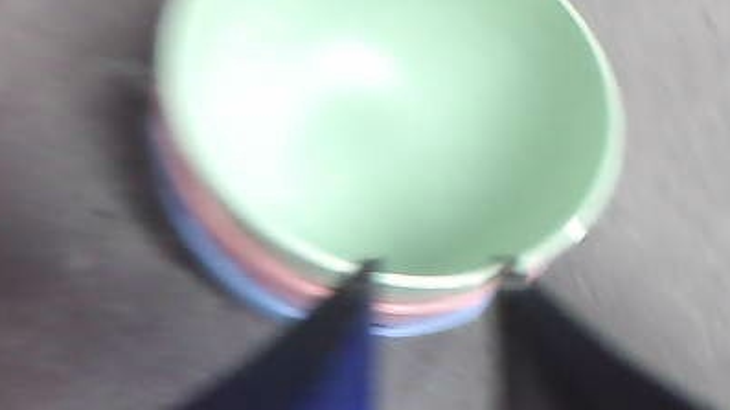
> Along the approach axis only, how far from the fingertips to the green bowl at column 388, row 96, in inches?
8.9 inches
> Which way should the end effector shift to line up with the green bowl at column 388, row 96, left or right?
left
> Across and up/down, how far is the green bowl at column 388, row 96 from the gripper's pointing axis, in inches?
left: 0.8 inches, then down: 1.8 inches
